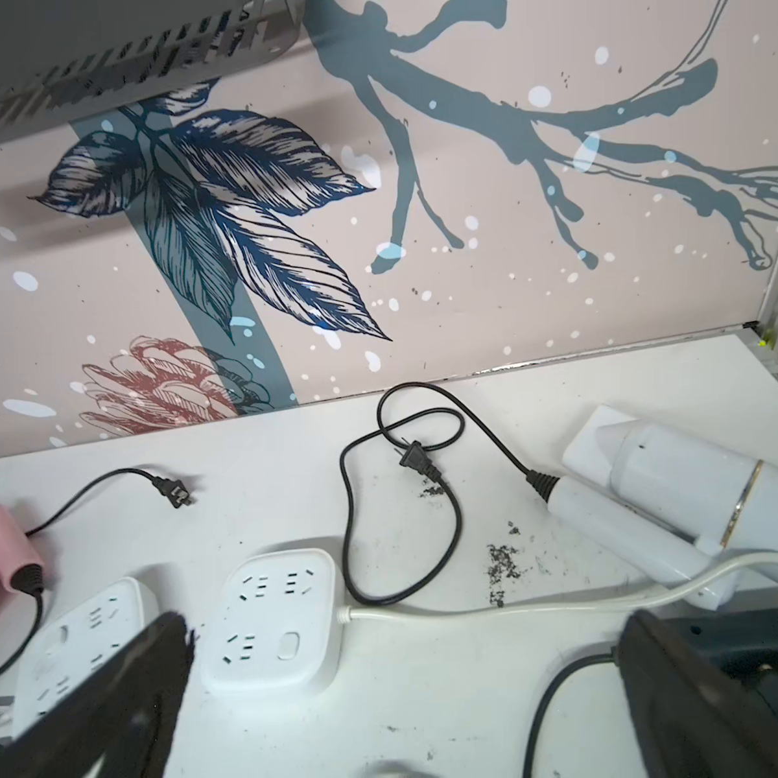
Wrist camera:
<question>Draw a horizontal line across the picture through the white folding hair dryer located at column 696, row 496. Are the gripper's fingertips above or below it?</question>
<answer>below</answer>
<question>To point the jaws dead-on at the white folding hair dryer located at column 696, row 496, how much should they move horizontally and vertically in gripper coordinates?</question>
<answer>7.7 in to the right, 4.3 in down</answer>
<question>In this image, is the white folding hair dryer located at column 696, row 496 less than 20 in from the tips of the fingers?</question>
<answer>yes</answer>
